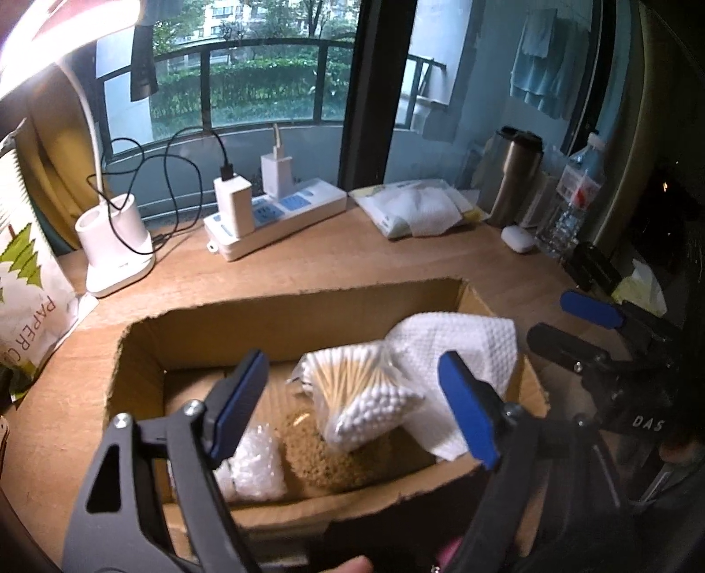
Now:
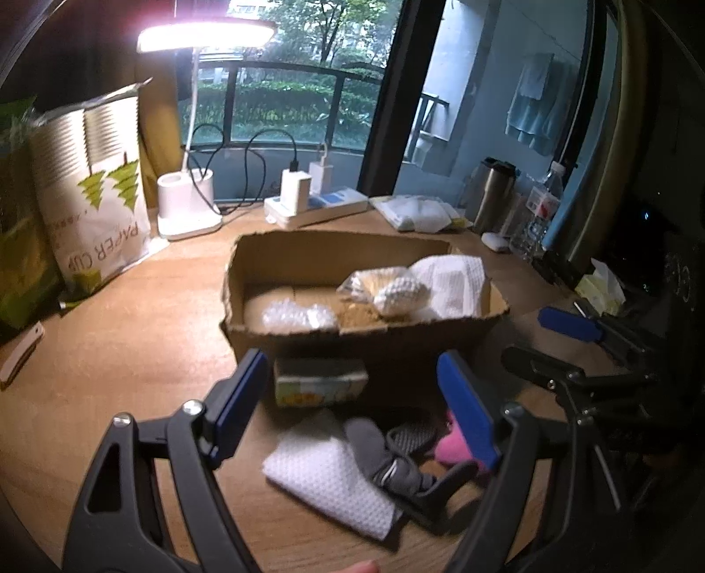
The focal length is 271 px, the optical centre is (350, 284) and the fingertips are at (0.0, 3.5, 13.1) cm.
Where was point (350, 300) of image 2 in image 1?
[304, 397]
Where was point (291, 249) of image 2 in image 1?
[209, 326]
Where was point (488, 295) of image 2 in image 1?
[518, 379]
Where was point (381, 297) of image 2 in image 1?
[334, 435]
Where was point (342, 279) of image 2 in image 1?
[295, 358]
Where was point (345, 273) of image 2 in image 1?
[297, 347]
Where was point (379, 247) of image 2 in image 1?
[346, 303]
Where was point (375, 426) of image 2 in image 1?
out of view
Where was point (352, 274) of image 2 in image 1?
[304, 359]
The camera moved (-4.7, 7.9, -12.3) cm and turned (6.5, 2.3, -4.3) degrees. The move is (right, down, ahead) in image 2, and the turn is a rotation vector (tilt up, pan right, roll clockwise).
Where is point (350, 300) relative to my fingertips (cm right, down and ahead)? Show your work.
In image 1: (304, 397)
Lens distortion: small
Without the rotation = (304, 397) rotated by (-6.5, -2.3, 4.3) degrees = (280, 432)
Shift in y = 432 - 300 = 132 px
Pixels from centre = 432 - 284 = 148 px
Depth = (focal length × move down - pixels from centre × move ahead) / shift = (271 × 7.9 - 148 × (-12.3)) / 132 = (2140.9 - (-1820.4)) / 132 = 3961.3 / 132 = 30.0 cm
Right of the camera = (x - centre x) × depth / focal length = (350 - 350) × 30.0 / 271 = 0.0 cm
Down from the camera = (y - centre y) × depth / focal length = (300 - 284) × 30.0 / 271 = 1.8 cm
Offset = (right, down, depth) - fingertips = (0.0, 1.8, 30.0) - (0.0, 3.5, 13.1) = (0.0, -1.7, 16.9) cm
Is that point where the fingertips would close? no
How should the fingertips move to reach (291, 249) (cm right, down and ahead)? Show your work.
In image 1: (209, 326)
Lens distortion: too large to triangulate
Depth by eye ≈ 28.2 cm
Right of the camera ≈ -6.3 cm
Down from the camera ≈ -3.7 cm
Offset = (right, down, depth) - fingertips = (-6.3, -3.7, 28.2) - (0.0, 3.5, 13.1) = (-6.3, -7.2, 15.1) cm
Is that point where the fingertips would close? no
